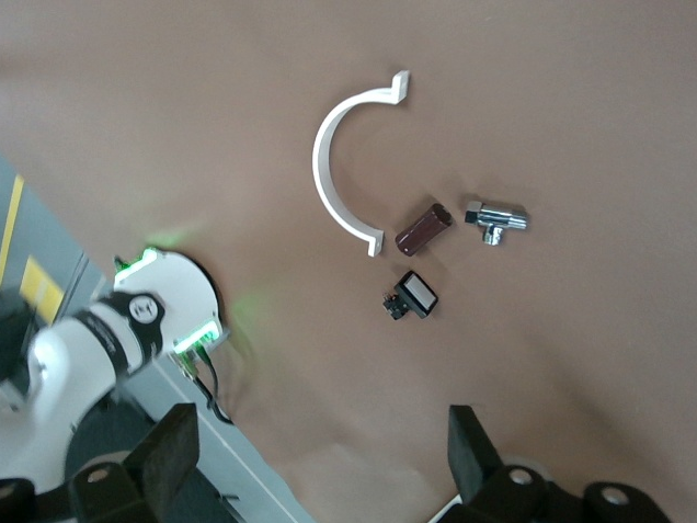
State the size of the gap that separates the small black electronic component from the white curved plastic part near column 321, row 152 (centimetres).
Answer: about 4.2cm
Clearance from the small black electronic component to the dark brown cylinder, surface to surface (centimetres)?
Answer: about 3.1cm
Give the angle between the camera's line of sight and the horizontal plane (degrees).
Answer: about 53 deg
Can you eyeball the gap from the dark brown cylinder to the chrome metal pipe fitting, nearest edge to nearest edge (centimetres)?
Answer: about 1.6cm
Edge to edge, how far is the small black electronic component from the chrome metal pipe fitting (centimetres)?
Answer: about 9.3cm
